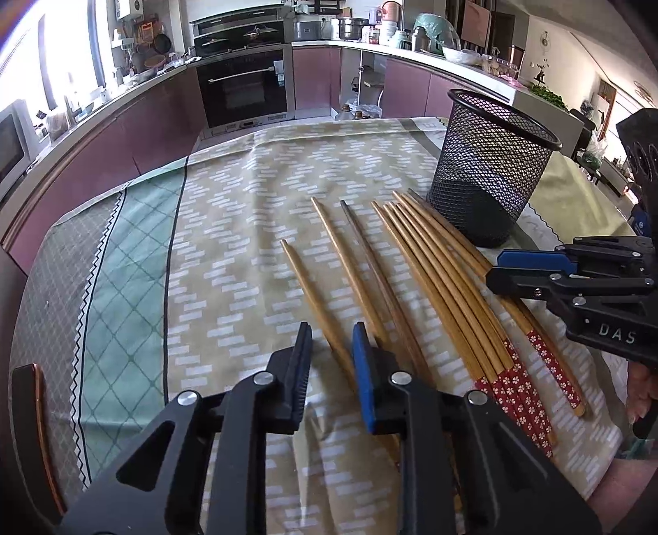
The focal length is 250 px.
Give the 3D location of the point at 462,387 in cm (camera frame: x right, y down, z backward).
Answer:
(6.9, 6.4, -10.9)

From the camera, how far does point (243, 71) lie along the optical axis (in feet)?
5.17

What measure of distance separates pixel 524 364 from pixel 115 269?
0.30 metres

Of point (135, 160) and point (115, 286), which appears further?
point (135, 160)

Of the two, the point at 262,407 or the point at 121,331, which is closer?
the point at 262,407

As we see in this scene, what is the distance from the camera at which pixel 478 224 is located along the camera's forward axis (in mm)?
159

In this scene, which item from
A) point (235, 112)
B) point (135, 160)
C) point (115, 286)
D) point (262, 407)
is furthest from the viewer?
point (235, 112)

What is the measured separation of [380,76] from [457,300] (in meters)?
1.63

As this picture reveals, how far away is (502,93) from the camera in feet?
1.55

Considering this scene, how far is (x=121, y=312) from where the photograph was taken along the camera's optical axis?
130 millimetres

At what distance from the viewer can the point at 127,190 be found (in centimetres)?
21.4

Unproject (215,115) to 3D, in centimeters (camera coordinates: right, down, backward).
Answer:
(-104.2, -136.0, -181.2)

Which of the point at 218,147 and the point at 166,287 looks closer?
the point at 166,287

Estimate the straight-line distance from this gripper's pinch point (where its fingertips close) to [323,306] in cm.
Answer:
1.6

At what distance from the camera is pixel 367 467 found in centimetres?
8.7

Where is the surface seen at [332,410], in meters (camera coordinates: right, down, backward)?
(0.000, 0.067, -0.105)

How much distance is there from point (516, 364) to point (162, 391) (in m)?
0.20

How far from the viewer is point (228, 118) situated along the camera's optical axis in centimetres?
189.2

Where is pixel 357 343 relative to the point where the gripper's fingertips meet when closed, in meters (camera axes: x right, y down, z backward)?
(0.012, -0.002, 0.024)

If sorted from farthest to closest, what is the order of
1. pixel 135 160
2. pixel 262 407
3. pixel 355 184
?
pixel 135 160 > pixel 355 184 > pixel 262 407

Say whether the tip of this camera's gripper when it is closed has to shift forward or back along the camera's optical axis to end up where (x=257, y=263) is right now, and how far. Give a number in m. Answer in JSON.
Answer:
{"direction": "forward", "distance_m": 0.027}

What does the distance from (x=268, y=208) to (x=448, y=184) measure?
13.8 centimetres

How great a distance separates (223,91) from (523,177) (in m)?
2.37

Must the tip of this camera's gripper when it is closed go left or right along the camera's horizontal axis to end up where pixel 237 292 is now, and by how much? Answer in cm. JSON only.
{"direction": "left", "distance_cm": 5.6}

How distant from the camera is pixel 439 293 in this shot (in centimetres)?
14.3

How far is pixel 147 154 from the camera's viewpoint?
899 millimetres

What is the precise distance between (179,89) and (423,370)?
2.27 metres
